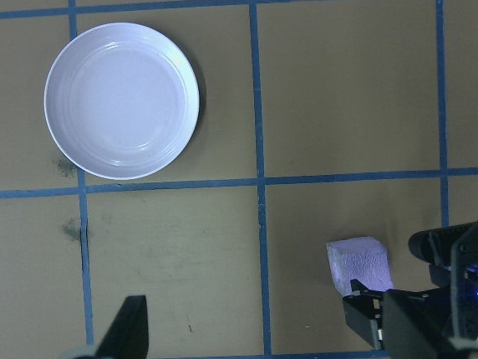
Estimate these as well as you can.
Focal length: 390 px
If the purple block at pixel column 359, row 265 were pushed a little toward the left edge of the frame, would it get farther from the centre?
no
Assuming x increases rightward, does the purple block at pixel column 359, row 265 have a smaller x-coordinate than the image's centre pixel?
no
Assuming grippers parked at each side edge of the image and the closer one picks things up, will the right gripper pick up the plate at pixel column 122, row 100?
no
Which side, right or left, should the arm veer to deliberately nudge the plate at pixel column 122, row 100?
left
